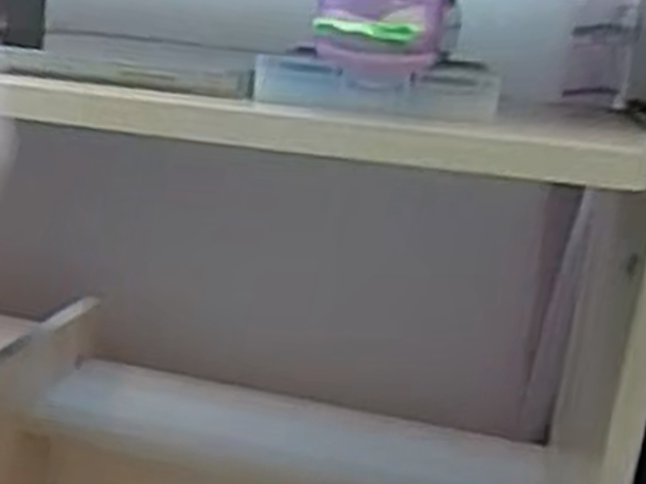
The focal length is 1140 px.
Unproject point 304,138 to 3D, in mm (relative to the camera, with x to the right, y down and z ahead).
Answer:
(-8, -42, 472)

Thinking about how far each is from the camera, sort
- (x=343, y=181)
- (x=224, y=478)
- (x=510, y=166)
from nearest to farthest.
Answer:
1. (x=510, y=166)
2. (x=224, y=478)
3. (x=343, y=181)

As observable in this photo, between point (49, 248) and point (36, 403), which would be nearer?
point (36, 403)

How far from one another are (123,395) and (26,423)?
9.6 centimetres

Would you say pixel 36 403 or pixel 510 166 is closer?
pixel 510 166

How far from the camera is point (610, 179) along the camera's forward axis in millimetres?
453

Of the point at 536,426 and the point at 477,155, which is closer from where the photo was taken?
the point at 477,155

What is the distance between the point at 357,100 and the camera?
50.0 cm

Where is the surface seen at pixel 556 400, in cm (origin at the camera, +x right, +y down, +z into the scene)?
(21.0, 14.4, 106.5)

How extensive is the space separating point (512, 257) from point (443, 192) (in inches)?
3.26

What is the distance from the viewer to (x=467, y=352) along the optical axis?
3.534ft

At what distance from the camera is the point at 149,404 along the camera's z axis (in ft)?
3.004

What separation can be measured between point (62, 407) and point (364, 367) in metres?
0.341

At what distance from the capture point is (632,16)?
0.965 meters

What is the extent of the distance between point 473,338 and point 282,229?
0.200m

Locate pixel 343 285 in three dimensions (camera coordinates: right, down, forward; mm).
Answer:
(18, 41, 1081)

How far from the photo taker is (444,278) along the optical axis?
3.413 ft

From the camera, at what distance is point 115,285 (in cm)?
111.3

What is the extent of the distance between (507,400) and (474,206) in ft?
0.710

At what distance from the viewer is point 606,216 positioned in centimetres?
92.3

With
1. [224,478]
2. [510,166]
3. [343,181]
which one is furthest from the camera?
[343,181]

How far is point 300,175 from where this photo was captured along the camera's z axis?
100.5cm
